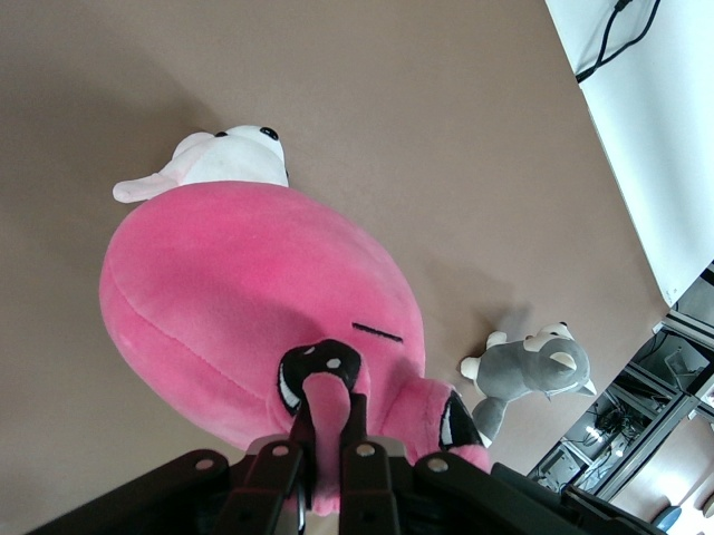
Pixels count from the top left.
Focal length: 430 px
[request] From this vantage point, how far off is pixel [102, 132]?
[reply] In camera coordinates, pixel [102, 132] has a depth of 0.408 metres.
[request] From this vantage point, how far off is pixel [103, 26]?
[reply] In camera coordinates, pixel [103, 26] has a depth of 0.378 metres.
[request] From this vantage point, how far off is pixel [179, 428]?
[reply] In camera coordinates, pixel [179, 428] has a depth of 0.573 metres.
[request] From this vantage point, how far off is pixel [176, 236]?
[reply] In camera coordinates, pixel [176, 236] has a depth of 0.206 metres.
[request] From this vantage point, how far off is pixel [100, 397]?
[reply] In camera coordinates, pixel [100, 397] has a depth of 0.510 metres.
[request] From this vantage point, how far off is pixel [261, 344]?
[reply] In camera coordinates, pixel [261, 344] has a depth of 0.187 metres.
